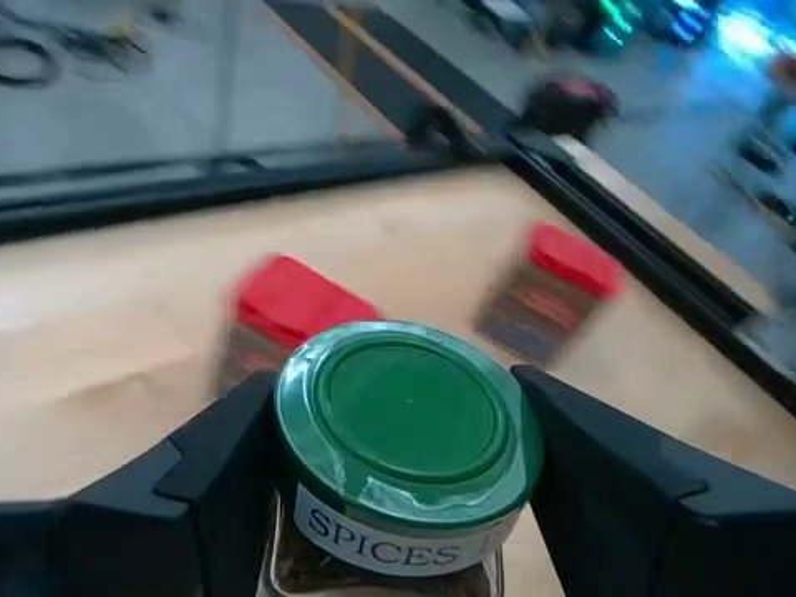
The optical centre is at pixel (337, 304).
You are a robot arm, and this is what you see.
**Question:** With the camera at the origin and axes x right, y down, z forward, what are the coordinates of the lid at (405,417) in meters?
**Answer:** [0.011, 0.018, 0.085]

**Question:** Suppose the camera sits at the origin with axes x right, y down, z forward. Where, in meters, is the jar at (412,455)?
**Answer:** [0.011, 0.022, 0.079]

